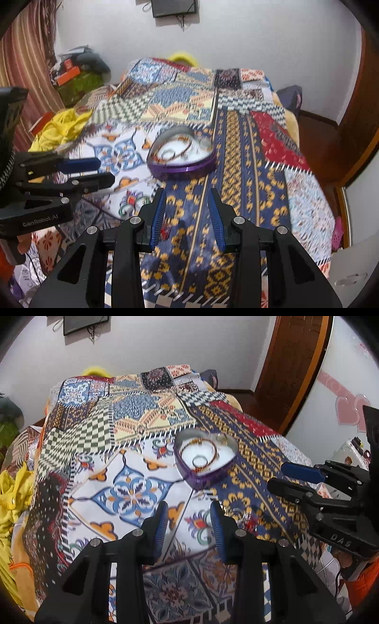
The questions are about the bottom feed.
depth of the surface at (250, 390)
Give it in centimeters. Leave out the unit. 188.2
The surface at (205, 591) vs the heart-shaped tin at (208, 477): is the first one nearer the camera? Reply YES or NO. YES
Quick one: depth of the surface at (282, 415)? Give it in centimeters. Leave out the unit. 151.2
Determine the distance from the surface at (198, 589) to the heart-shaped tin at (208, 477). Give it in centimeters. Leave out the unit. 13.4
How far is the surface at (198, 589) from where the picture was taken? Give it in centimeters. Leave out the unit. 10.7
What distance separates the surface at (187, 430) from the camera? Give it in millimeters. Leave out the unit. 236
